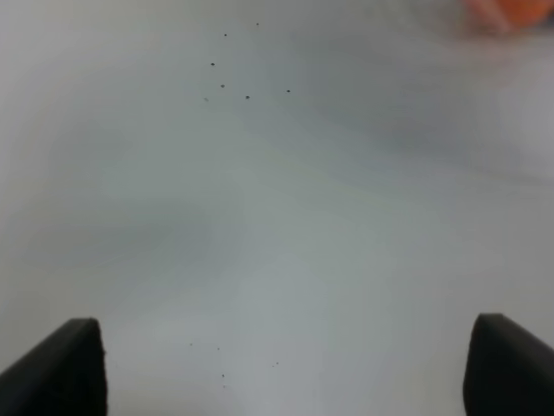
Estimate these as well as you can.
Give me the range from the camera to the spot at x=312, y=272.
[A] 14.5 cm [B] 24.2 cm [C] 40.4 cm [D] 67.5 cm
[C] 40.4 cm
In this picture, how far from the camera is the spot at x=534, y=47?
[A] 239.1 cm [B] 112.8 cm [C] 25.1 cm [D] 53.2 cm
[D] 53.2 cm
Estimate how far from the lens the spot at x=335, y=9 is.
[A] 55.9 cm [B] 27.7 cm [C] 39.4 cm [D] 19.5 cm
[A] 55.9 cm
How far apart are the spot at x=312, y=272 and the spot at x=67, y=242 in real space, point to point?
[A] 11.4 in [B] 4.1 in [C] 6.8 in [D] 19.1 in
[C] 6.8 in
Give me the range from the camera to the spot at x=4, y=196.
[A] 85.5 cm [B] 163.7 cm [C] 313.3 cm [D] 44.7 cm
[D] 44.7 cm
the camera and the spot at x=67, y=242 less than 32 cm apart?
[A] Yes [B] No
[B] No
